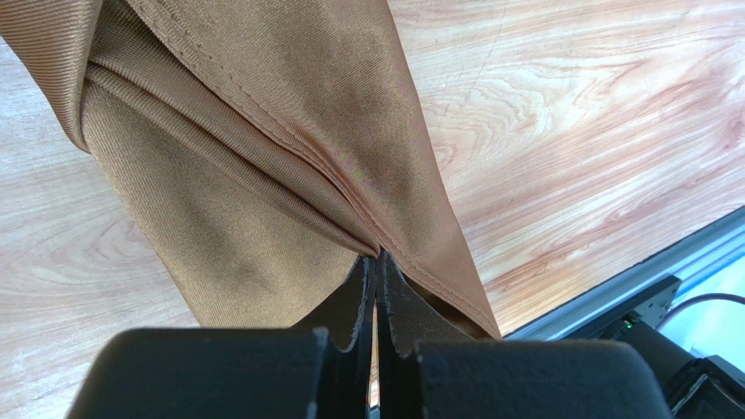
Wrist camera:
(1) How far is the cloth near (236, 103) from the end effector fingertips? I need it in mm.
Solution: About 76 mm.
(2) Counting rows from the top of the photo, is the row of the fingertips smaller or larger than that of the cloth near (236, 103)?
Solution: Larger.
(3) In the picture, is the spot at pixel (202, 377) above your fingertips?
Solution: No.
